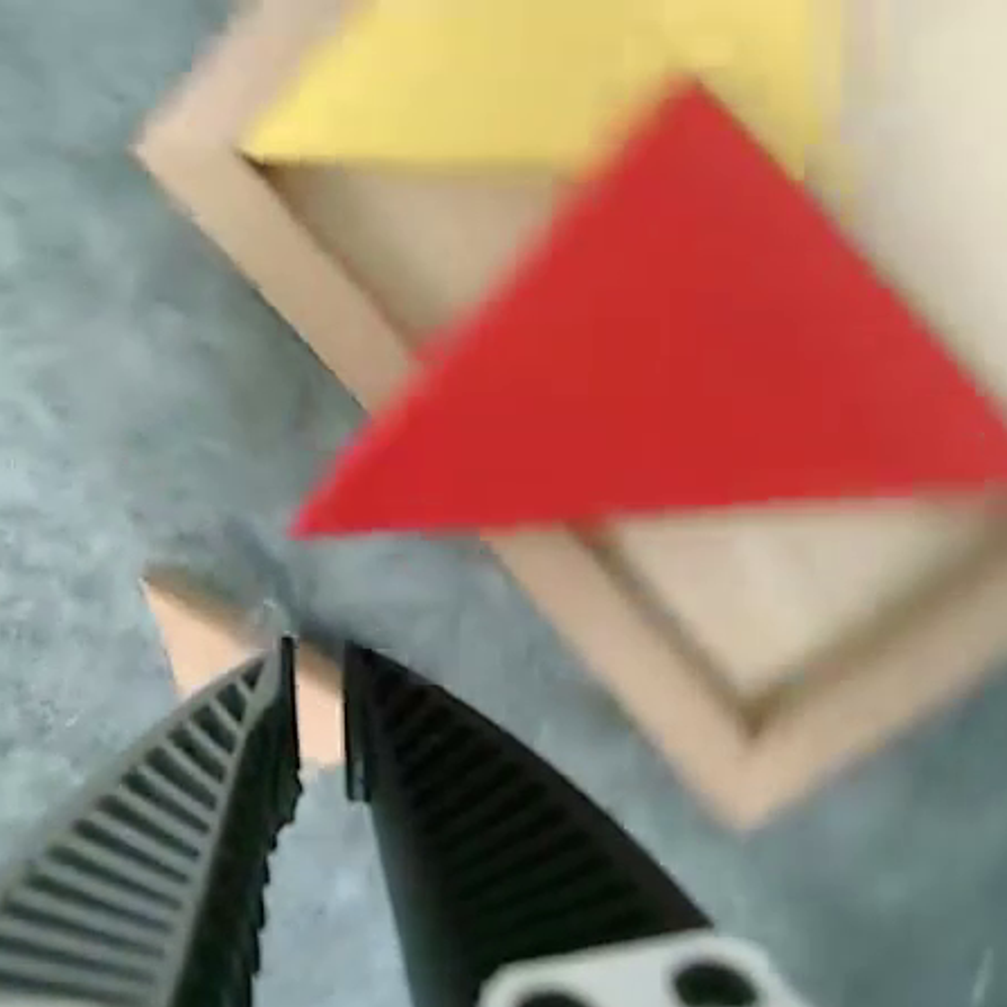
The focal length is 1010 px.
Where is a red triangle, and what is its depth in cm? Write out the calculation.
Location: (694, 348)
Endpoints: (648, 118), (673, 510)
Size in the image = √((673 - 648)² + (510 - 118)²) = 393 px
Physical size ≈ 4.6 cm
Depth = focal length · physical size / size in the image = 1010 · 4.6 / 393 = 11.8 cm
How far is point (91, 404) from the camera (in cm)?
15.0
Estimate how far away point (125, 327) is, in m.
0.15
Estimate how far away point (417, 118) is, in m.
0.12
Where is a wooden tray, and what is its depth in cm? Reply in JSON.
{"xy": [771, 643], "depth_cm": 14.3}
